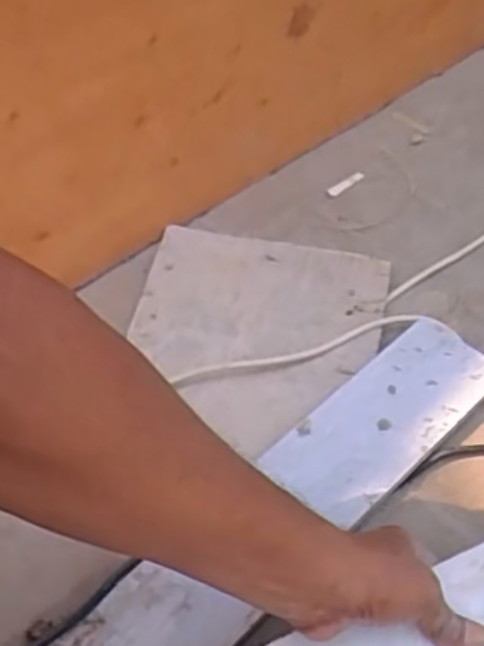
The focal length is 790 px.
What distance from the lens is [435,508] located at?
0.64 metres

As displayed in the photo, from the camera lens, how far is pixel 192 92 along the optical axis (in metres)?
0.87

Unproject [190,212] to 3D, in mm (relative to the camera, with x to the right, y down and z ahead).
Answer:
(-53, -116, 909)

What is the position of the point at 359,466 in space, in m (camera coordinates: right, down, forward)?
(0.099, 0.120, 0.652)

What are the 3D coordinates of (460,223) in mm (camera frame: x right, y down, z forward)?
(246, -110, 901)

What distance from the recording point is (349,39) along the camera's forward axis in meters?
0.97

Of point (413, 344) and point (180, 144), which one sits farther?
point (180, 144)

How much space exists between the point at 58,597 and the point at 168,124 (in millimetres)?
481

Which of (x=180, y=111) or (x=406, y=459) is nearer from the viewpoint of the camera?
(x=406, y=459)

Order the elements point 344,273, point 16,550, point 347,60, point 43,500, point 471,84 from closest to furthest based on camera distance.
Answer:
point 43,500 < point 16,550 < point 344,273 < point 347,60 < point 471,84

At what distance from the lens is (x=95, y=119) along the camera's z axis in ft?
2.57

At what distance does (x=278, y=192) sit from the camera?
3.142 ft

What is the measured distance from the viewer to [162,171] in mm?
869

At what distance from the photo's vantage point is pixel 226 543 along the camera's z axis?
0.40 meters

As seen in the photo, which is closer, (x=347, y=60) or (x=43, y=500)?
(x=43, y=500)

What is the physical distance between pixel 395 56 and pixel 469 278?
1.128 feet

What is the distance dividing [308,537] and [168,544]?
81 millimetres

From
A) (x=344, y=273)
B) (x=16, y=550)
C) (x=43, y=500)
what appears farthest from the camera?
(x=344, y=273)

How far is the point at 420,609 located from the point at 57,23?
22.16 inches

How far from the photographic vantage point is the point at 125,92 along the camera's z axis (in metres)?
0.80

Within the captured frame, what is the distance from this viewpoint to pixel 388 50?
1025 millimetres

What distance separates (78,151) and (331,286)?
265 millimetres

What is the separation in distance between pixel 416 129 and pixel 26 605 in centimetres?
72.8
